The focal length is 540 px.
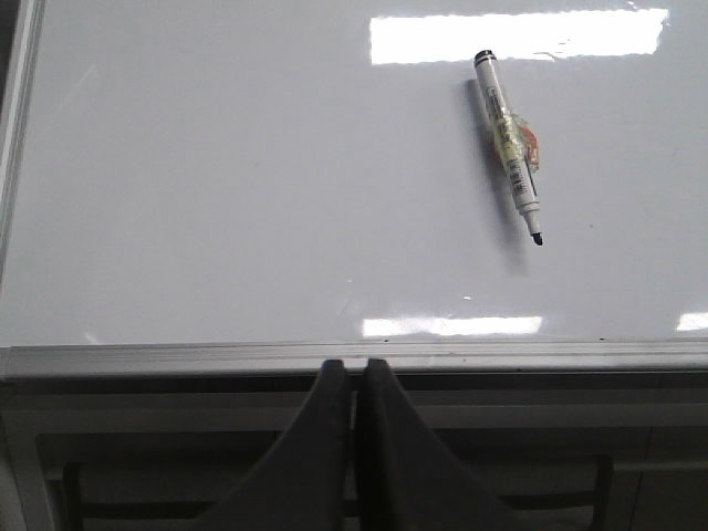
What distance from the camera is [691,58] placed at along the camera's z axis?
403 mm

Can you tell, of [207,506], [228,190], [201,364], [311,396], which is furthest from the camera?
[207,506]

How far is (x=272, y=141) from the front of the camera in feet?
1.219

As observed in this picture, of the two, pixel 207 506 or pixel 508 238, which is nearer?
pixel 508 238

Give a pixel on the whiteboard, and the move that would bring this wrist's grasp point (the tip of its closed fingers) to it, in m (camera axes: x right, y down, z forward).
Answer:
[242,188], offset (-0.074, -0.069, 0.246)

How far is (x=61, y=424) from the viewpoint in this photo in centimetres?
36.1

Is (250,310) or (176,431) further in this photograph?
(176,431)

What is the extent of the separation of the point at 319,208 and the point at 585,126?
19.6 centimetres

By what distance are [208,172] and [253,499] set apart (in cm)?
31.9

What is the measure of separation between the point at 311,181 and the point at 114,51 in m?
0.168

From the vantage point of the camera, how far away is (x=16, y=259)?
0.343m

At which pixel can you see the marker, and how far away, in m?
(510, 149), 0.350 m

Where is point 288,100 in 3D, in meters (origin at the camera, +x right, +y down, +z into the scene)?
(-0.046, -0.100, 0.380)

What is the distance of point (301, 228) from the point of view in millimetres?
357

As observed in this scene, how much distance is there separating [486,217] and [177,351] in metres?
0.215

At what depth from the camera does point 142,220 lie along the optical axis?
13.90 inches

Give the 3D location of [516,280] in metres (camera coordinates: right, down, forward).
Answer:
(0.106, 0.024, 0.357)

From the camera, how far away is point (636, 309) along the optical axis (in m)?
0.356

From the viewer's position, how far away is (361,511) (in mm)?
100
